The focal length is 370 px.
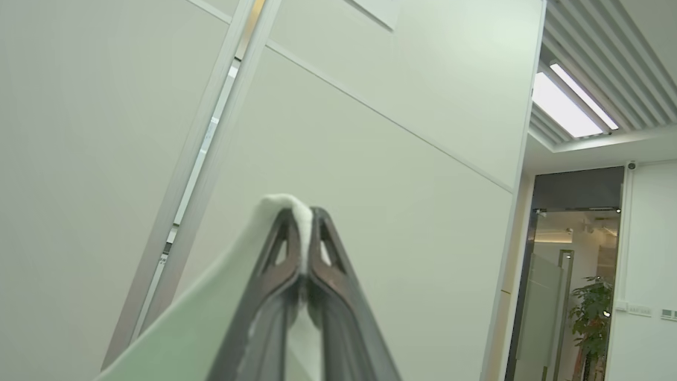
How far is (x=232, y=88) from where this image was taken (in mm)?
762

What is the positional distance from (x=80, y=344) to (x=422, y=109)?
98.9 cm

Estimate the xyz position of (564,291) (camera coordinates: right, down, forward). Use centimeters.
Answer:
(222.8, 99.6, 380.1)

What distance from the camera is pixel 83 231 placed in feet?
1.903

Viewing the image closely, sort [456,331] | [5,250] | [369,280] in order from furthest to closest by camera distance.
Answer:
[456,331] > [369,280] > [5,250]

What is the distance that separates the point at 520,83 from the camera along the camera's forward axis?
1.364m

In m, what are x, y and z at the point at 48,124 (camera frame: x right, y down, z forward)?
(-0.496, -0.116, 0.560)

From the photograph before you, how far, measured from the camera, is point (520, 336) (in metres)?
3.634

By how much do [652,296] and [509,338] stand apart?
3.849 feet

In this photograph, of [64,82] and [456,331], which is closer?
[64,82]

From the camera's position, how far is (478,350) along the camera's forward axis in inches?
45.11

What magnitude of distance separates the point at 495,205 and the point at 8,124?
128.5cm

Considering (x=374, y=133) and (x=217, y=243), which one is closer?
(x=217, y=243)

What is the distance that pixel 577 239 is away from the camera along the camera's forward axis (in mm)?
3767

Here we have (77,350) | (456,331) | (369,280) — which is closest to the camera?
(77,350)

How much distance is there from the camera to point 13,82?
533mm

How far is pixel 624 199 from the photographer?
337.8 centimetres

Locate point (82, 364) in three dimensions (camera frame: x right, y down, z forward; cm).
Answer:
(-44.0, 30.1, 56.0)

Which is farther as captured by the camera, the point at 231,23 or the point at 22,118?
the point at 231,23

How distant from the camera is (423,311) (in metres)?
1.028

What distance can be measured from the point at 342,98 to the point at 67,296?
72.6cm

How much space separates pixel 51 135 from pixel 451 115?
1023 mm

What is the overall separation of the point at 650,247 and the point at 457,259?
301.6cm
